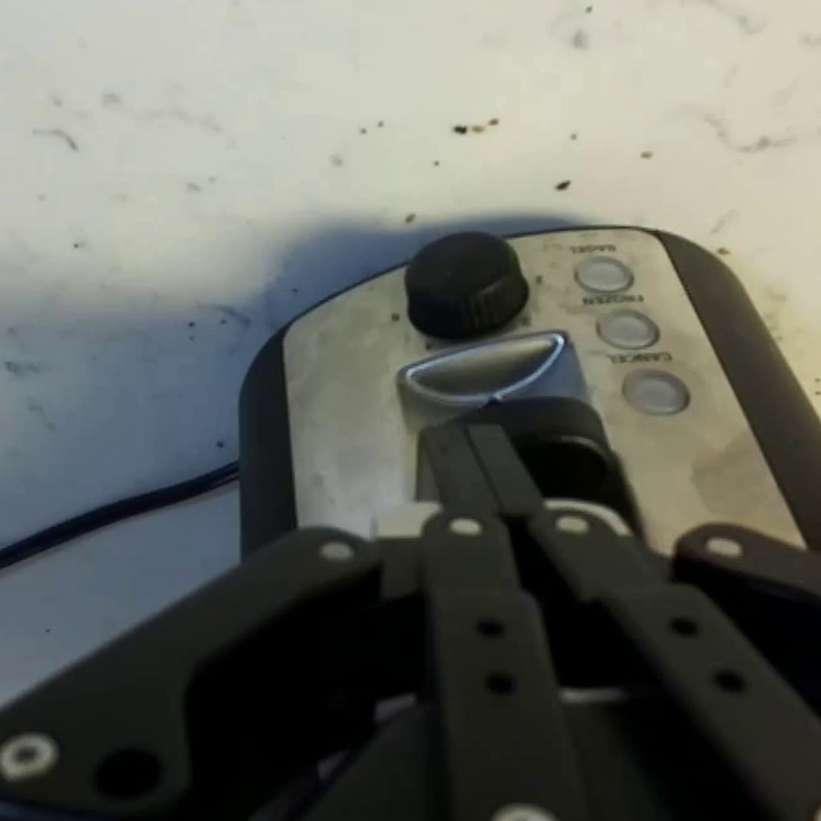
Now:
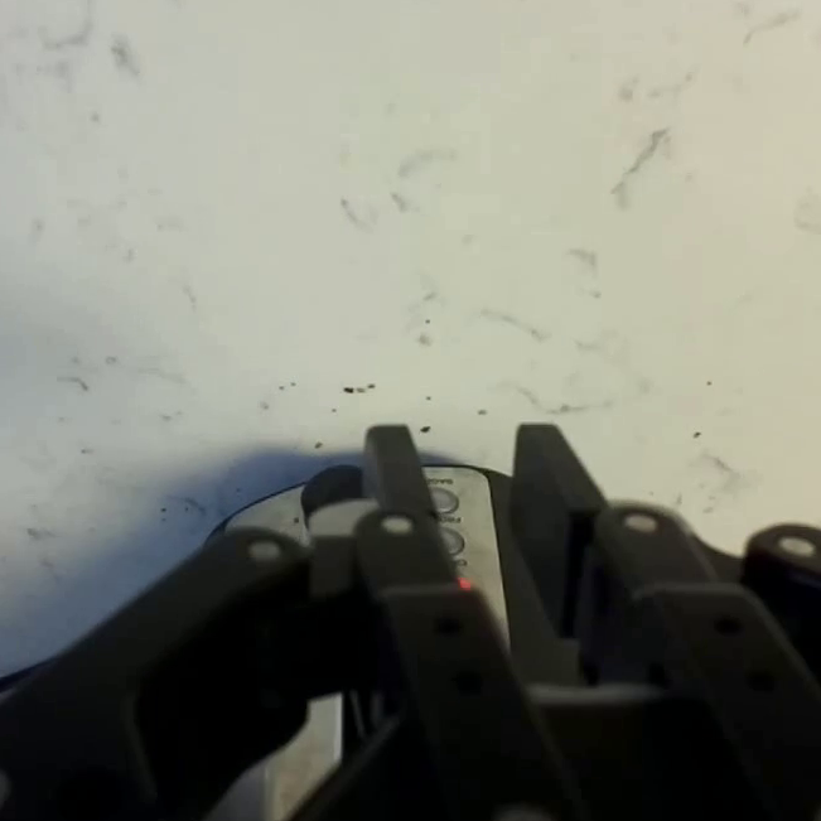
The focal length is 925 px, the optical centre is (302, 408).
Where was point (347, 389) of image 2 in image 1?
[458, 128]
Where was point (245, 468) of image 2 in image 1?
[306, 258]
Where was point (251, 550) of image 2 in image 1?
on the gripper
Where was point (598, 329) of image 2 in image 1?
out of view
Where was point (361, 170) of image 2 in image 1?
out of view
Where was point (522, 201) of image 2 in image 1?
out of view
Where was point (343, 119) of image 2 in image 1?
out of view
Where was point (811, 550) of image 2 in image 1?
on the gripper
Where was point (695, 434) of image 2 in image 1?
out of view
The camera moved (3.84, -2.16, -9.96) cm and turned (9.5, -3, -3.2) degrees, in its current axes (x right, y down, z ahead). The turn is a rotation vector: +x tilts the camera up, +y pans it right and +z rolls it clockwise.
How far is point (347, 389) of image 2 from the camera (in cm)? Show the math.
Same point in image 1: (458, 128)
Lens distortion: small
Without the rotation = (458, 128) rotated by (-9.5, 3, 3.2) degrees = (513, 297)
Disparity in x = 513 - 347 = 166 px
Pixels from centre = 513 - 302 = 211 px
Depth = (focal length * move right - pixels from centre * move ahead) / disparity = (925 * 3.84 - 211 * (-9.96)) / 166 = (3552 - (-2101.56)) / 166 = 5653.56 / 166 = 34.1 cm
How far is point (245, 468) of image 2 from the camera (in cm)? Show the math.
Same point in image 1: (306, 258)
Lens distortion: small
Without the rotation = (306, 258) rotated by (-9.5, 3, 3.2) degrees = (358, 414)
Disparity in x = 358 - 245 = 113 px
Pixels from centre = 358 - 302 = 56 px
Depth = (focal length * move right - pixels from centre * move ahead) / disparity = (925 * 3.84 - 56 * (-9.96)) / 113 = (3552 - (-557.76)) / 113 = 4109.76 / 113 = 36.4 cm
